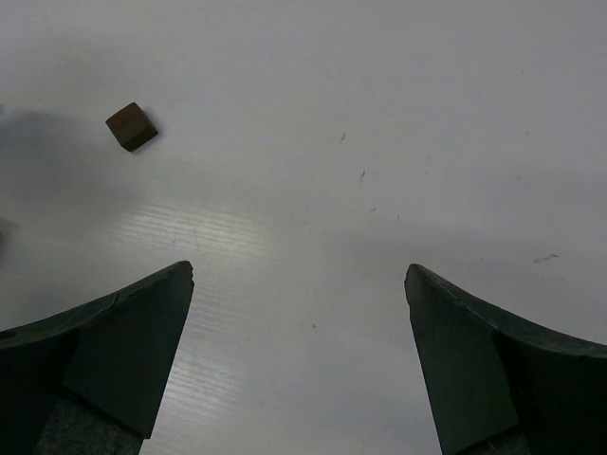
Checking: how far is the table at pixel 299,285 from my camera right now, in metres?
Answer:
0.282 metres
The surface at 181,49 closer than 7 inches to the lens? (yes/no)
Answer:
no
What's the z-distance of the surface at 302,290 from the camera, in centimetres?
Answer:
28.1 centimetres
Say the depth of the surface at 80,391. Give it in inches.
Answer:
3.1 inches
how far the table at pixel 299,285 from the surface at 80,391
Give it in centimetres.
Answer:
20.6 centimetres
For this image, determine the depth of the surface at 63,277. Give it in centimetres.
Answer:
29.6 centimetres
